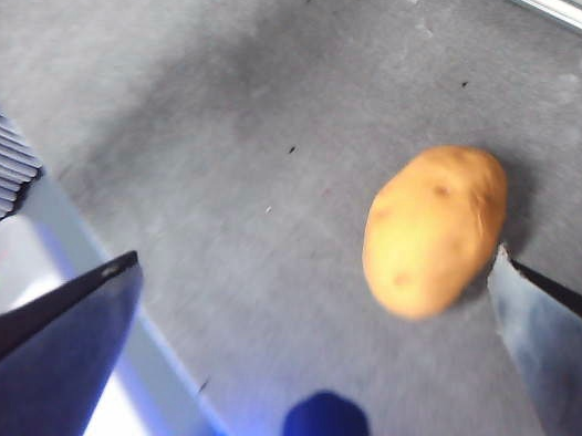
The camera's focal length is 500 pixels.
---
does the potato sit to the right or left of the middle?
right

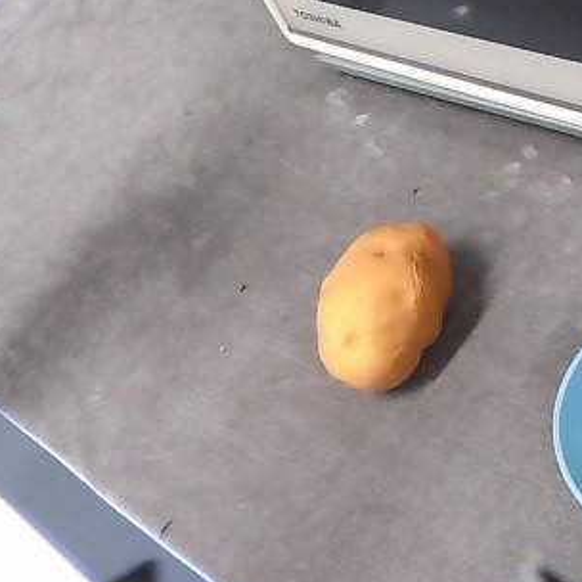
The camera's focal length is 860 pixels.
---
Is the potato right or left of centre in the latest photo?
right

